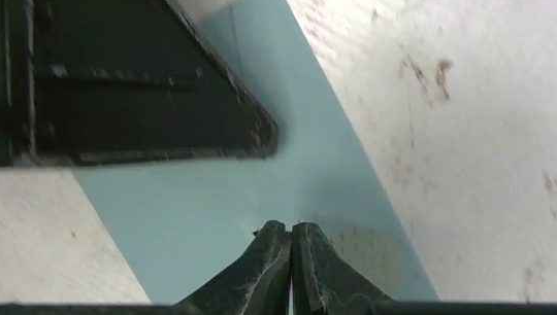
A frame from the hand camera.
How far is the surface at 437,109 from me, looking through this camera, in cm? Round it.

16 centimeters

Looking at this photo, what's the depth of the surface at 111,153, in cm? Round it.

12 centimeters

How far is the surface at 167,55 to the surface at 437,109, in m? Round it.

0.09 meters

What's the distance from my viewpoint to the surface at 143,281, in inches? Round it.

8 inches

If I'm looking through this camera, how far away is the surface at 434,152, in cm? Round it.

16 centimeters

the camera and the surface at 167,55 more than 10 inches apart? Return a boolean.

false

